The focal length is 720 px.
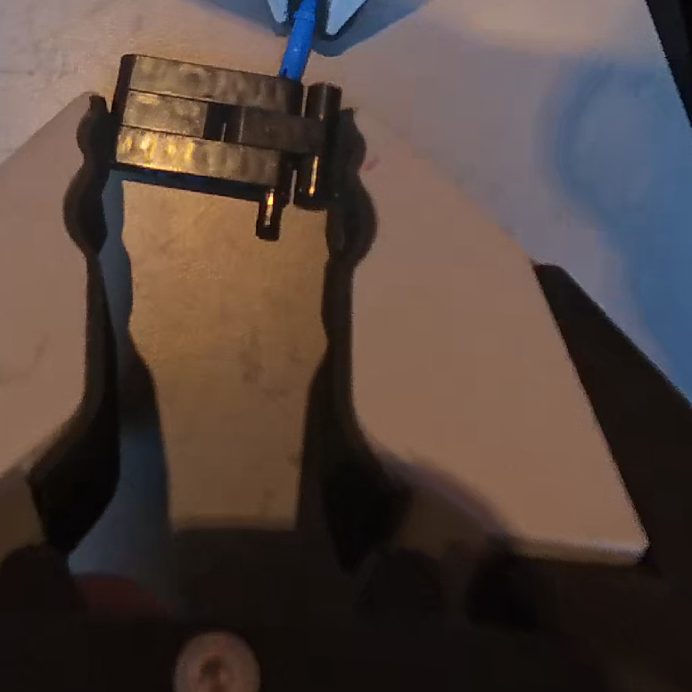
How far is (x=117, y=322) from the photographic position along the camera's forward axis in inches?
5.55

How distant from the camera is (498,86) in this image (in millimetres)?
158

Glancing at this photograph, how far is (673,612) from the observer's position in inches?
2.73

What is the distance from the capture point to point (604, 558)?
0.072 metres

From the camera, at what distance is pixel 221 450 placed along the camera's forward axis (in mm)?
145

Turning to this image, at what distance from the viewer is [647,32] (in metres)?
0.166

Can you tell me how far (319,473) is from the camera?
0.149 m

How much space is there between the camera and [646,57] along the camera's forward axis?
0.542 ft

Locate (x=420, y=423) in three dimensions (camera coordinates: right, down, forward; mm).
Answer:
(7, 6, 78)

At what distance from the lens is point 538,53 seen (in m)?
0.160
